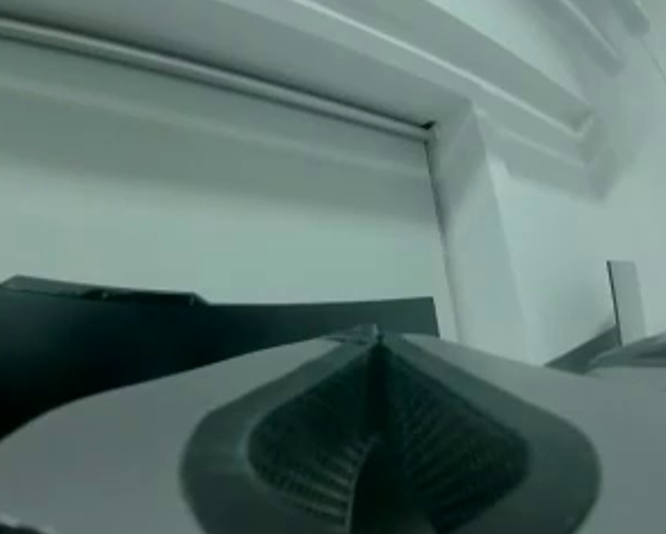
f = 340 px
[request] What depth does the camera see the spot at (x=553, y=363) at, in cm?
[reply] 73 centimeters
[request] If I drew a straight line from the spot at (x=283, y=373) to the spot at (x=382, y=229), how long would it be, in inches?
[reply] 32 inches
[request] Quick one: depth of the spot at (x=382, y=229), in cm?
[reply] 88 centimeters
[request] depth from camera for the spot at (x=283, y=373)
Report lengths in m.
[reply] 0.10 meters
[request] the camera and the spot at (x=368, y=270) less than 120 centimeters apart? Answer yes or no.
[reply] yes
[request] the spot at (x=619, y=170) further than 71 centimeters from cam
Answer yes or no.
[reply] yes
